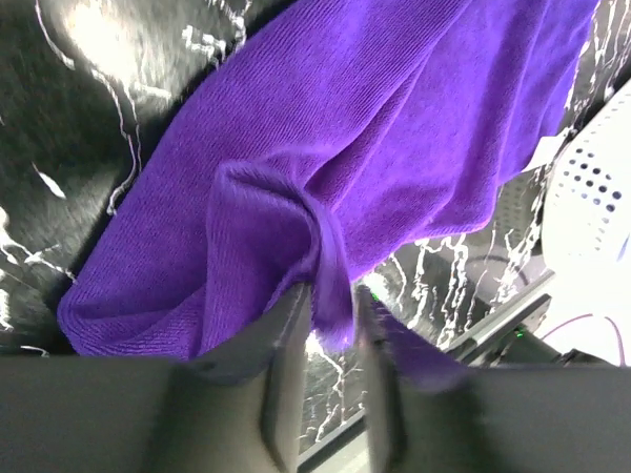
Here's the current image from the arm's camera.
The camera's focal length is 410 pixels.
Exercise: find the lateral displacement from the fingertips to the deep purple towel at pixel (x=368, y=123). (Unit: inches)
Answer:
0.6 in to the right.
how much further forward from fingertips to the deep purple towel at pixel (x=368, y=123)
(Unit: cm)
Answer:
8.6 cm.
